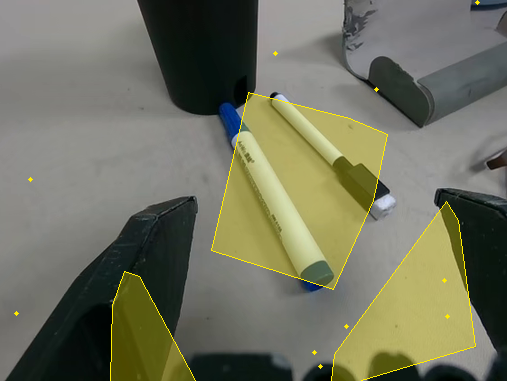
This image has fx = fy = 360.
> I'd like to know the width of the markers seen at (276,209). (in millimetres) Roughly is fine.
12
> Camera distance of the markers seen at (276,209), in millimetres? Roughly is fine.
157
